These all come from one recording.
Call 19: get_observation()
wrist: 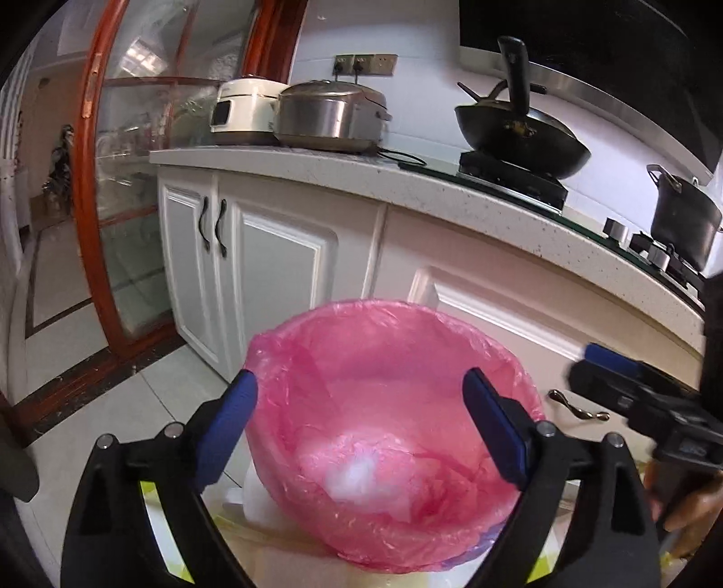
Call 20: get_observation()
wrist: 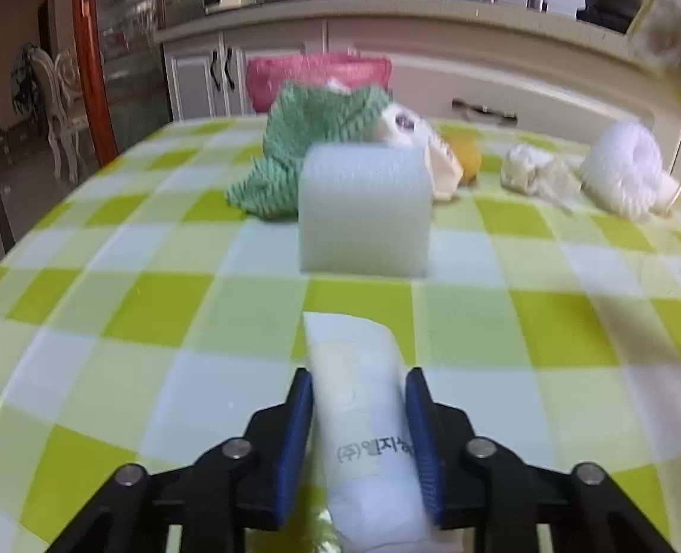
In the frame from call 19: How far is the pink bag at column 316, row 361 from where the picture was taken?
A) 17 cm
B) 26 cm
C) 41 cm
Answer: B
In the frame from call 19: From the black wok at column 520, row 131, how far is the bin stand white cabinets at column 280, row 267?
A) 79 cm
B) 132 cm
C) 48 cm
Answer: C
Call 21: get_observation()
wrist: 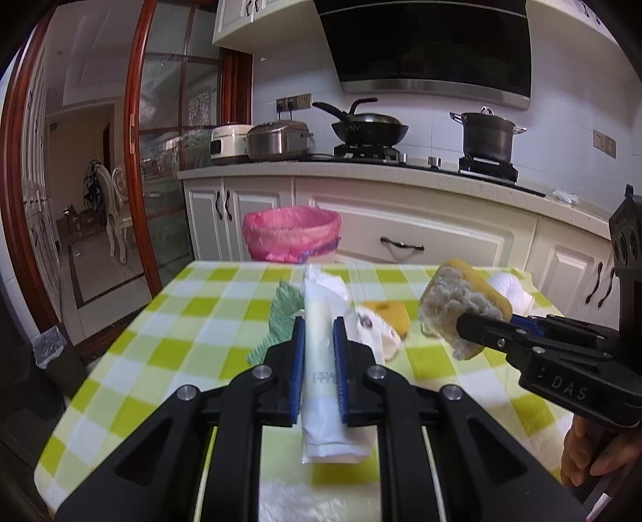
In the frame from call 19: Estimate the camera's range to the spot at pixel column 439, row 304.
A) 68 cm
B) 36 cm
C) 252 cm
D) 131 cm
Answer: B
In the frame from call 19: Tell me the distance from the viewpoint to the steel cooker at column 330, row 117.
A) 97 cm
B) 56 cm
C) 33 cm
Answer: B
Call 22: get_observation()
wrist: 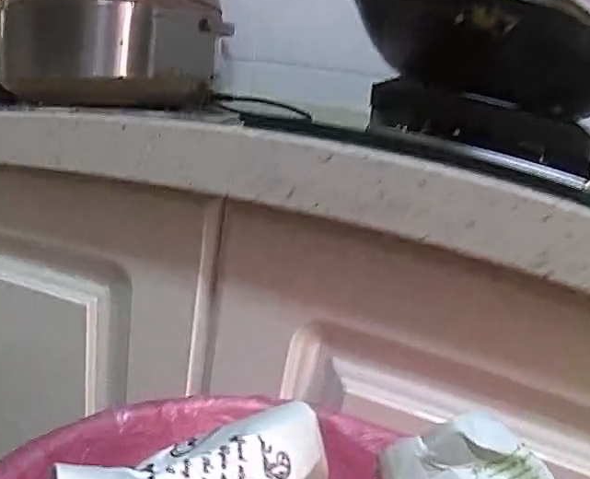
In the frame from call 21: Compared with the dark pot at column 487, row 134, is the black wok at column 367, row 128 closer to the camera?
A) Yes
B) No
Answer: B
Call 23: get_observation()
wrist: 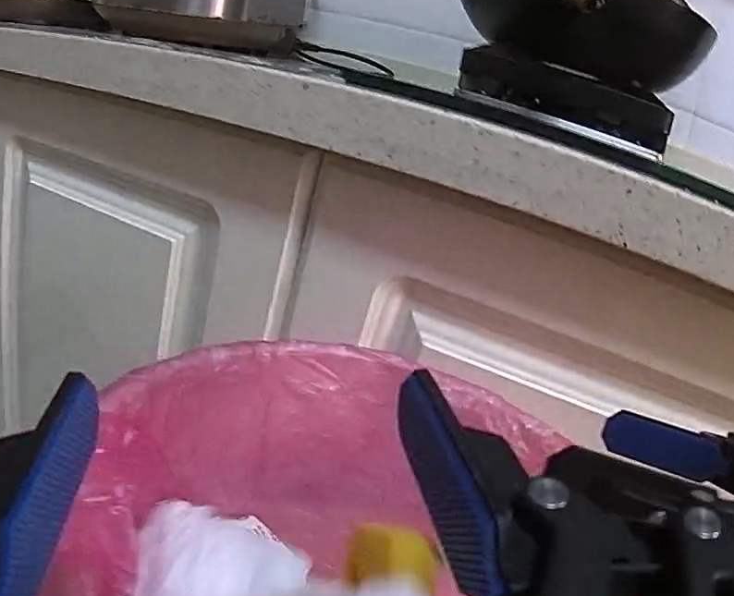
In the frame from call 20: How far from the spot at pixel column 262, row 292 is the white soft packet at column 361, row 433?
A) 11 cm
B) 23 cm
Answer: A
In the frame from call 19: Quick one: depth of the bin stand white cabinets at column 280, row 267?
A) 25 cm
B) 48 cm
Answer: B
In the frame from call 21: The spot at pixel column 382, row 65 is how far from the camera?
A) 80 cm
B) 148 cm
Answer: A
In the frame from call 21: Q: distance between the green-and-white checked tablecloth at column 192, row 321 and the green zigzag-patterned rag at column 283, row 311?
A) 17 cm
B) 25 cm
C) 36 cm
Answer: A
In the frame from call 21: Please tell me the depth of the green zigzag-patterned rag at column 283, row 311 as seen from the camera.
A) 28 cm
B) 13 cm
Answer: A
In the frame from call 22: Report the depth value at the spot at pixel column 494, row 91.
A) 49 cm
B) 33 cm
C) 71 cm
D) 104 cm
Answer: A
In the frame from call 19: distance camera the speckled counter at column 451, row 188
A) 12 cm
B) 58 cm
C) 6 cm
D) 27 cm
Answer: D
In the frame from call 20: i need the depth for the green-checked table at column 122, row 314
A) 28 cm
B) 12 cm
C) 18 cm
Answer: C
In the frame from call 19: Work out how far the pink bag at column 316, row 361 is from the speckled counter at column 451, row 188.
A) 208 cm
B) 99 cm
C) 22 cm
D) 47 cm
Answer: C
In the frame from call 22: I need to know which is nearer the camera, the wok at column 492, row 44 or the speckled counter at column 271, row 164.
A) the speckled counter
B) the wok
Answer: A
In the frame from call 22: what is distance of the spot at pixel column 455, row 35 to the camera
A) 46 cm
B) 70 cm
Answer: A
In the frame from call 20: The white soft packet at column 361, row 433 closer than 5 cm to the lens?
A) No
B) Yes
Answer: A
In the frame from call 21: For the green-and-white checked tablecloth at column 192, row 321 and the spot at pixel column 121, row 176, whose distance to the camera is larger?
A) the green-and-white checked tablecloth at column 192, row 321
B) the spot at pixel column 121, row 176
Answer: B
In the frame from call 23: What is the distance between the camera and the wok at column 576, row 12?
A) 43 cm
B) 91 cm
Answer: A
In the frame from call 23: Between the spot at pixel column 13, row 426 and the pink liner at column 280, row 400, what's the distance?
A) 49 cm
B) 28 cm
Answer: A
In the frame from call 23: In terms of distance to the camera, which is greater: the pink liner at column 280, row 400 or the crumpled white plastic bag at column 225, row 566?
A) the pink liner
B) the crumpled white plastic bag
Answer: A
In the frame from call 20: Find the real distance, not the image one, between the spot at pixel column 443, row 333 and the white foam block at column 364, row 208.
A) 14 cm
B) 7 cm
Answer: B
